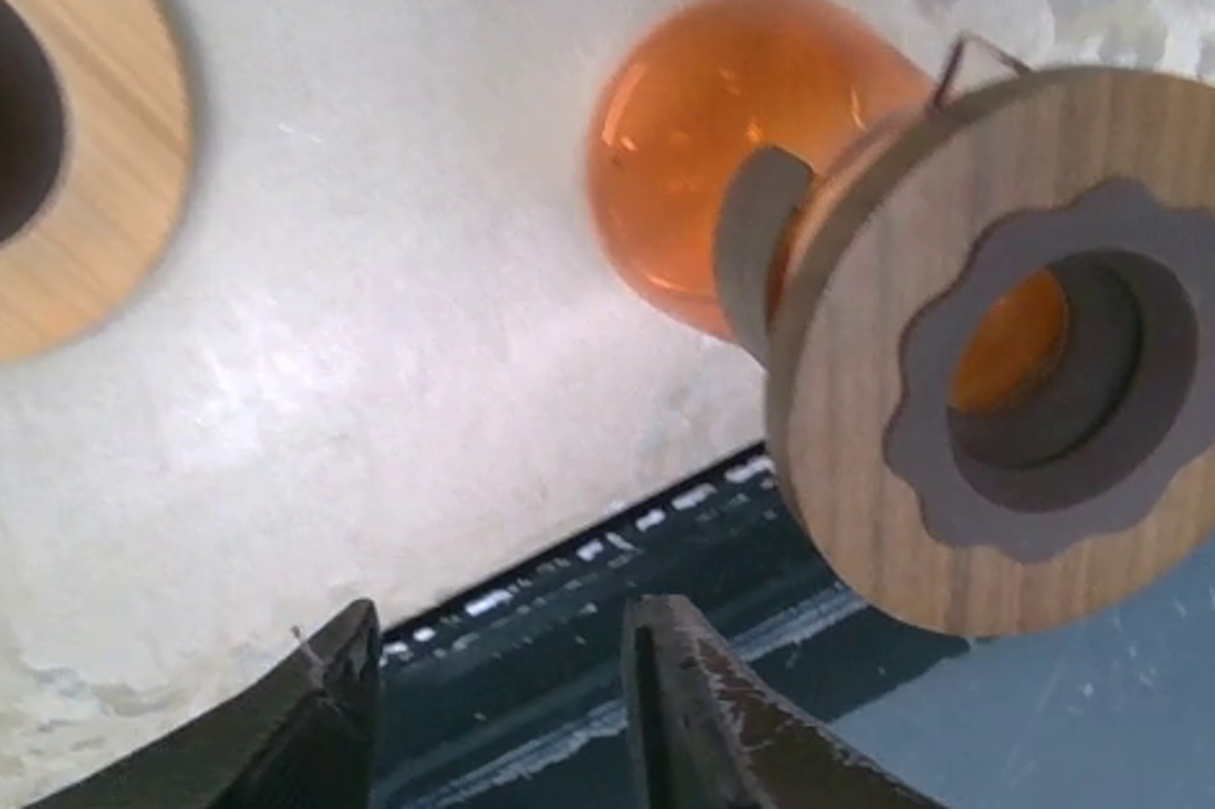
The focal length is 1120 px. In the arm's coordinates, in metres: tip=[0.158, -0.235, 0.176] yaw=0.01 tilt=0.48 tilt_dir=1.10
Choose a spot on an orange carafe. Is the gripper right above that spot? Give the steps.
Orange carafe: pixel (761, 71)
Spot straight below the gripper: (405, 283)
Offset right in the image: about 0.091 m
Offset up in the image: about 0.054 m
Image right, in the arm's axes = (cos(yaw), sin(yaw)) = (cos(0.01), sin(0.01)) = (1.000, 0.010)
Image up, in the arm's axes = (-sin(yaw), cos(yaw)) = (-0.010, 1.000)
Move = offset right * image right + offset up * image up = 0.091 * (1.000, 0.010) + 0.054 * (-0.010, 1.000) = (0.090, 0.055) m
New position = tip + move = (0.158, -0.235) + (0.090, 0.055) = (0.248, -0.180) m
Length of the move = sqrt(0.090^2 + 0.055^2) = 0.105 m
Lined up (within 0.02 m)? 0.105 >= 0.02, so no
